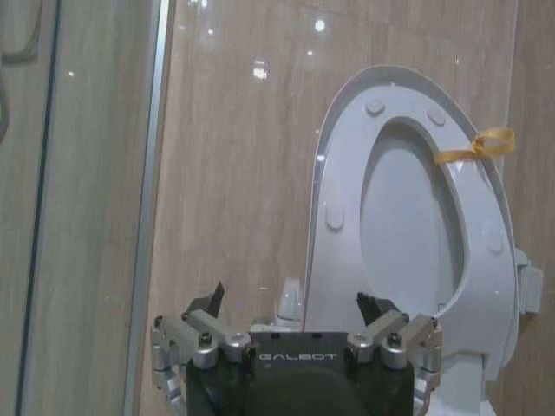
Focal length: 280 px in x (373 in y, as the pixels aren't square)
Guess how far the raised lid at column 407, row 226 is from the lens. Answer in mm. Answer: 570
Determine whether the surface at column 427, row 256 is positioned at a distance of less than 300 mm from the camera. Reply YES or NO. Answer: NO.
Quick one: depth of the surface at column 545, row 160? Answer in mm. Answer: 751
Need depth of the surface at column 277, row 34 from the camera. Answer in mm. Answer: 844
Estimate depth: the surface at column 168, row 77. Answer in mm. Answer: 804
Is the surface at column 287, row 130 out past 410 mm from the camera? Reply YES or NO. Answer: YES.
Say the depth of the surface at column 136, row 357. Answer in mm. Answer: 714
